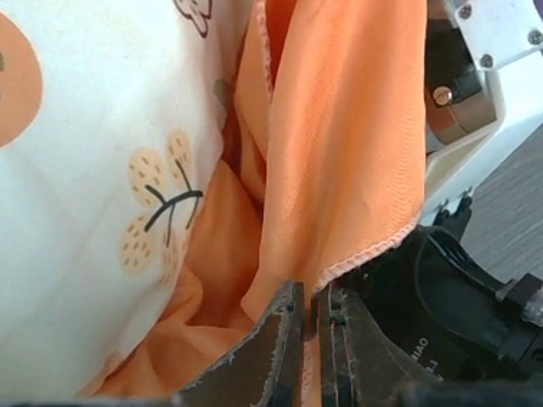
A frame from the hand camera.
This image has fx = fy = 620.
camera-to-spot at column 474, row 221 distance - 0.337 m
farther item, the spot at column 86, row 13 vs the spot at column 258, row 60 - The spot at column 258, row 60
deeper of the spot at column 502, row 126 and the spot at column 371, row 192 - The spot at column 502, row 126
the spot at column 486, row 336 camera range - 0.180 m
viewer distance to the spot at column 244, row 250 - 0.185 m
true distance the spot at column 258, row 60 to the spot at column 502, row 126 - 0.068 m
